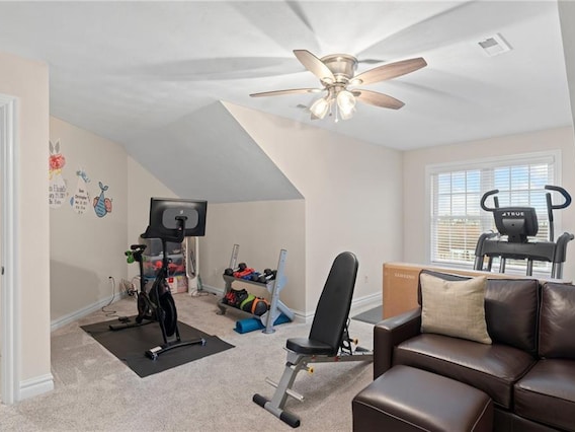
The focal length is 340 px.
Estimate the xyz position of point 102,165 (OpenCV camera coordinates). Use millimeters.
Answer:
(-2604, -705, 4781)

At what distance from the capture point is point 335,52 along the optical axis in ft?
7.64

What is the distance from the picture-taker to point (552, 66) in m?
2.58

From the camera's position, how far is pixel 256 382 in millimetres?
2657

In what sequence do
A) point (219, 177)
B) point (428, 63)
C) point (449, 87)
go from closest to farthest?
point (428, 63)
point (449, 87)
point (219, 177)

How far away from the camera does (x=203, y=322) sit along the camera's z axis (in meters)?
4.13

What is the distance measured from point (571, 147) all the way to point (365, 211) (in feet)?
8.86

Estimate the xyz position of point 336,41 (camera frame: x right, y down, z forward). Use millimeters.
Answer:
(317, -1127, 2185)

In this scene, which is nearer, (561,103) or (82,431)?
(82,431)

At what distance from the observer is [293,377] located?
2273 mm

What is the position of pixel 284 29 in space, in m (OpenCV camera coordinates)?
(-0.02, -1.13, 2.05)

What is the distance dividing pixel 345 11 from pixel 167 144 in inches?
132

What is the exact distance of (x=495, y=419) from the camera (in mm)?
1868

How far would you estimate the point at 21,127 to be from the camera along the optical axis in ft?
7.80

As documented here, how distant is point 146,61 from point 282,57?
100cm

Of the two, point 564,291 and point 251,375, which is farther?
point 251,375

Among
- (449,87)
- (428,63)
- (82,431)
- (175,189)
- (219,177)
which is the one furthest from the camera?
(175,189)

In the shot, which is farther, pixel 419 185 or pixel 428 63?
pixel 419 185

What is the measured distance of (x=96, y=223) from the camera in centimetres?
466

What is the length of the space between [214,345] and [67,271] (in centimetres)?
215

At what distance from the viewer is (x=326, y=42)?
220 cm

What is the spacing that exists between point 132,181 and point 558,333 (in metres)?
5.47

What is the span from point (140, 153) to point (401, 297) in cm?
422
